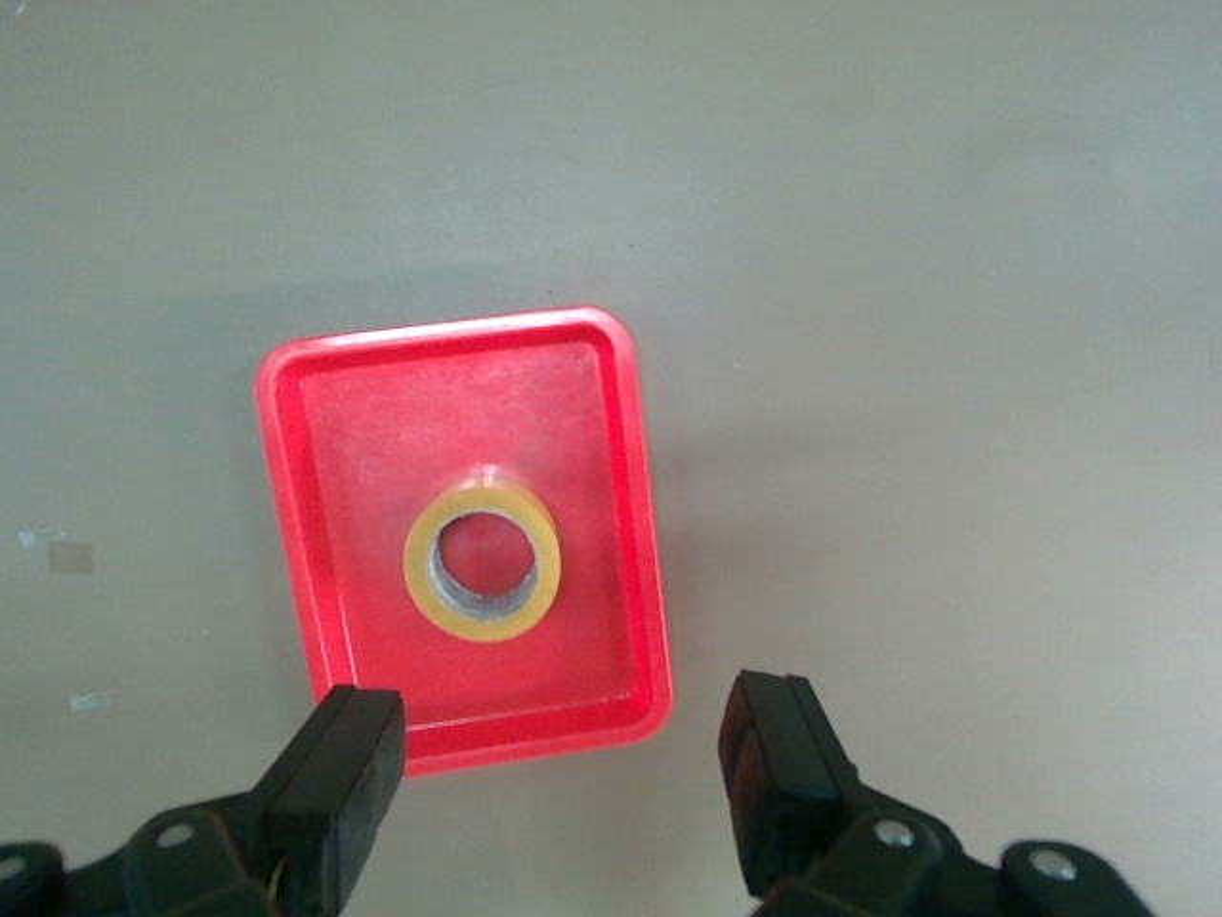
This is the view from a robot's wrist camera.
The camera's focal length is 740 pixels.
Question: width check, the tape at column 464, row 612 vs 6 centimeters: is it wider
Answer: Yes.

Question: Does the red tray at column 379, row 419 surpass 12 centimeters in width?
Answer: Yes.

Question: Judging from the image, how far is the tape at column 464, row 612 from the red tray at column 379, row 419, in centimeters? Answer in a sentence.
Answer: Measured in 3D, the distance from the tape at column 464, row 612 to the red tray at column 379, row 419 is 15.6 centimeters.

